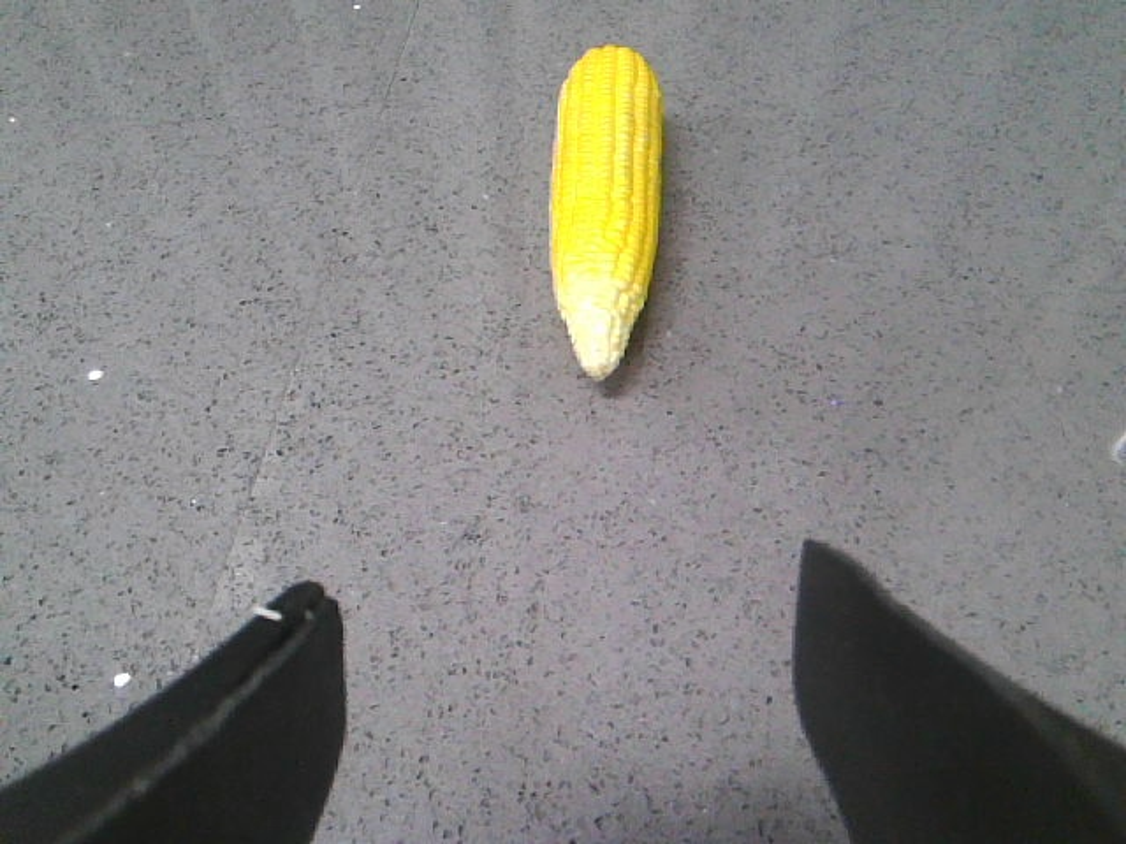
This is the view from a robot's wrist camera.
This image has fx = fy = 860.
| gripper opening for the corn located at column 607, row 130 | 4.5 cm |
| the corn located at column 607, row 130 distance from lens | 37.5 cm |
